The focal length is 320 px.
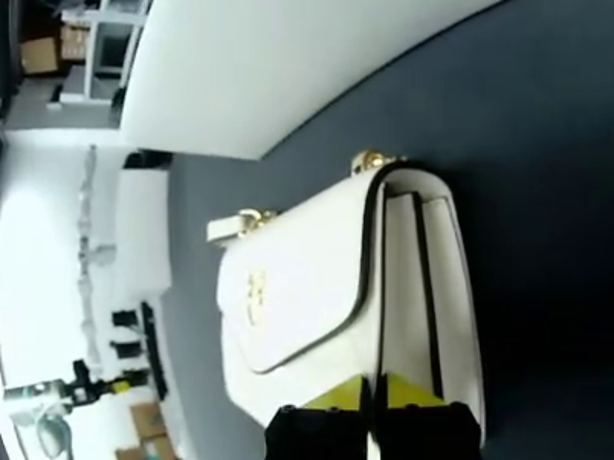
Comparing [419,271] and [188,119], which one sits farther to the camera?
[188,119]

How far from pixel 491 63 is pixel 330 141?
0.13 metres

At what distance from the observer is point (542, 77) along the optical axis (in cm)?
10.6

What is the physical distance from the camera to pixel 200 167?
538 millimetres

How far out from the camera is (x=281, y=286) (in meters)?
0.16

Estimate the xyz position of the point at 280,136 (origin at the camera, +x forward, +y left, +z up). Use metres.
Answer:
(0.284, 0.026, 0.083)

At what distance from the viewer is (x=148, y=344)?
187.7 centimetres

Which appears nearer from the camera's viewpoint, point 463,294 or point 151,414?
point 463,294

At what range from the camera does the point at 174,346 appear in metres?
0.80

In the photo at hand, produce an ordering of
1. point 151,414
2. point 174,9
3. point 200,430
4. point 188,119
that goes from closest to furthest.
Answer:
point 174,9
point 188,119
point 200,430
point 151,414

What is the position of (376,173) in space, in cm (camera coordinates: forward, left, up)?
(12.7, -2.7, 2.3)

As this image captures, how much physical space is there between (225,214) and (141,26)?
2845 mm

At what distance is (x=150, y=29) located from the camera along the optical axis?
5.55 inches

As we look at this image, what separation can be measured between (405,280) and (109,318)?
101.08 inches

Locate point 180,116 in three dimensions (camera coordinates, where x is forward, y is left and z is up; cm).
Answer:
(23.0, 10.1, 8.7)

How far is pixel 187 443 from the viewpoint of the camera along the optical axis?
3.061 feet

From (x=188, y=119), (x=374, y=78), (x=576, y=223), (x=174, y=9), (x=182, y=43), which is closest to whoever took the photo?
(x=576, y=223)

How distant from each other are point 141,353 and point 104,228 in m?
1.16

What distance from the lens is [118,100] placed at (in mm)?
2563

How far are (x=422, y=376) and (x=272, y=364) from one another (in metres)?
0.08

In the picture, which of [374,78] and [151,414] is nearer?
[374,78]

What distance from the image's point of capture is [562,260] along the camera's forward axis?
10.1 centimetres

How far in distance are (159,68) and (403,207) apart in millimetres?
171
